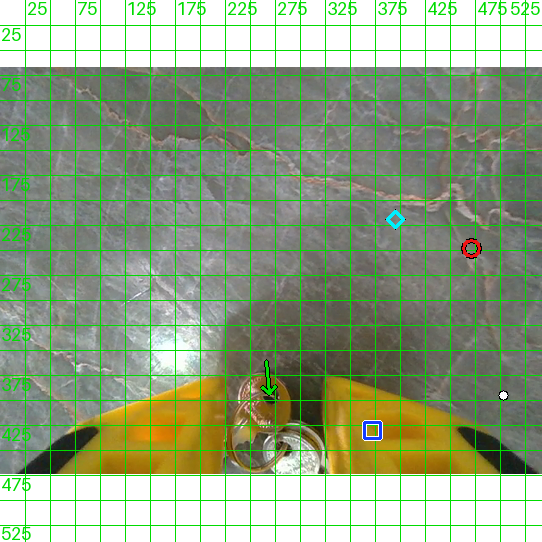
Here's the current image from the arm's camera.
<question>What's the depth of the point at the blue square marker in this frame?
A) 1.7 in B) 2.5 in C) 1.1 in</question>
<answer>B</answer>
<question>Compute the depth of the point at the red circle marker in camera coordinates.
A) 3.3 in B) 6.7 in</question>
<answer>A</answer>
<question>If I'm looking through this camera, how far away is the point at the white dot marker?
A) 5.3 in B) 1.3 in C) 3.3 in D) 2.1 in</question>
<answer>C</answer>
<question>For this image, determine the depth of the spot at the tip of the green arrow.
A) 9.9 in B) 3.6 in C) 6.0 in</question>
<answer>B</answer>
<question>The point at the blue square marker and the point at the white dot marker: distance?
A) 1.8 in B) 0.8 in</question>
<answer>A</answer>
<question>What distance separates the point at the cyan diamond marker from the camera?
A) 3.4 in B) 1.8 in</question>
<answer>A</answer>
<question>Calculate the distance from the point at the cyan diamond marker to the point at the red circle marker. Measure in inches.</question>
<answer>0.8 in</answer>
